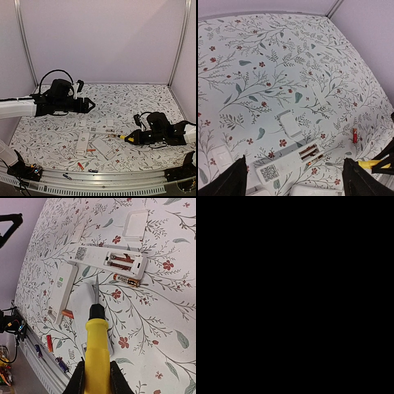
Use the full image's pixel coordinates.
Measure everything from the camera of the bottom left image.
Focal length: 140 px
Question: Camera-wise, the yellow-handled screwdriver at <96, 333> or the mat at <156, 308>, which is closer?
Answer: yellow-handled screwdriver

Question: How far does the yellow-handled screwdriver at <96, 333> sit from the white remote at <99, 259>? [m] Just the number.
Answer: 0.148

Question: Find the real distance, not the image one, between the mat at <156, 308> and the point at <171, 299>. [m] Just the number.
Answer: 0.023

Question: Tell me the distance from the viewpoint to the white remote at <99, 259>. [m] Just the number.
Answer: 0.218

